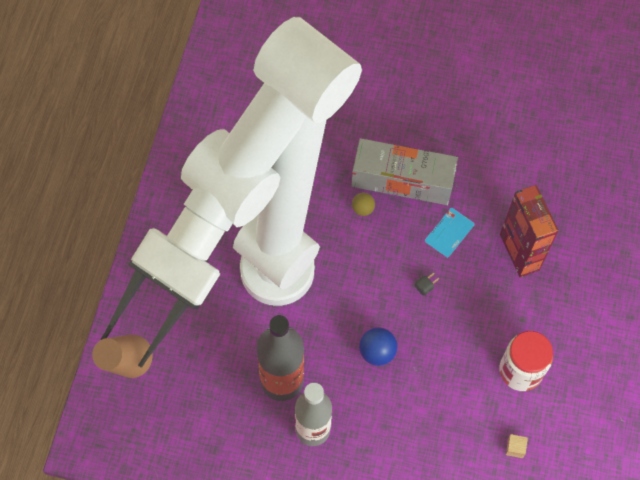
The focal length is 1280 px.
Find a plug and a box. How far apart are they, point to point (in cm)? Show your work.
Plug: at (425, 284), depth ~ 228.5 cm
Box: at (404, 171), depth ~ 231.8 cm
Difference across the image ~ 20.7 cm
Depth difference = 231.8 - 228.5 = 3.3 cm
Straight-line distance = sqrt(difference across the image**2 + depth difference**2) = sqrt(20.7**2 + 3.3**2) = 21.0 cm
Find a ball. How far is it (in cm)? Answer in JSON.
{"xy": [363, 204], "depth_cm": 232.5}
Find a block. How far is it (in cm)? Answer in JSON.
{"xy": [516, 446], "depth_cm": 216.8}
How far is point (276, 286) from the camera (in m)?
2.268
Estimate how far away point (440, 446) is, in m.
2.196
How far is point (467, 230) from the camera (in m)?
2.351
